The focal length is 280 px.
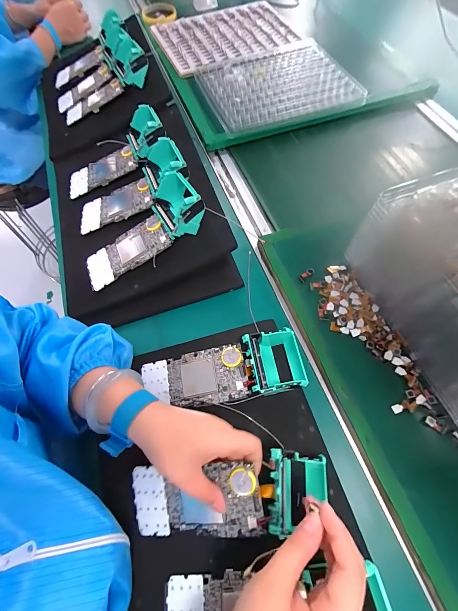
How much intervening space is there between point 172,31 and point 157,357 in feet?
2.708

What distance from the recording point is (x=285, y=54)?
0.660 metres

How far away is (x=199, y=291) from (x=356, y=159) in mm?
534

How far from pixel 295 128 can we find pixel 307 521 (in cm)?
63.5

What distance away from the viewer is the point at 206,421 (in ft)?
0.859

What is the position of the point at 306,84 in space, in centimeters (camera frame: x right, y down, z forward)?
(15.1, -43.6, 59.2)

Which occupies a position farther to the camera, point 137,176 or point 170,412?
point 137,176

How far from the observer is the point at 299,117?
56.7cm

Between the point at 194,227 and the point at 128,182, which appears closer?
the point at 194,227

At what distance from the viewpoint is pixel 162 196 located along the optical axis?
0.388m

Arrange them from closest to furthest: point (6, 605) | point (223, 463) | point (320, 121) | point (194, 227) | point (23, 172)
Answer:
point (6, 605) < point (223, 463) < point (194, 227) < point (320, 121) < point (23, 172)

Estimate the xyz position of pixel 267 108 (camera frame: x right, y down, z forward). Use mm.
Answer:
(72, -381, 574)

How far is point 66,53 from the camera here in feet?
2.362

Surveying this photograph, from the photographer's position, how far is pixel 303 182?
716mm

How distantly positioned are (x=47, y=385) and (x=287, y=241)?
1.182 feet

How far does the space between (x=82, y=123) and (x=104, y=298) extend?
40.0 centimetres

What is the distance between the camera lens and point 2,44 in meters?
0.611

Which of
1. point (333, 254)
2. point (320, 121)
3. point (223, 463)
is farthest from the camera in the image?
point (320, 121)

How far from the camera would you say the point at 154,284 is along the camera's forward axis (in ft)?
1.227

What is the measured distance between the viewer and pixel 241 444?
254 millimetres

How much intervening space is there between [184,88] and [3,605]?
34.09 inches

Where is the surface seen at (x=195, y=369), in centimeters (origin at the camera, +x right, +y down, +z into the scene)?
(-4.2, 7.9, 34.3)
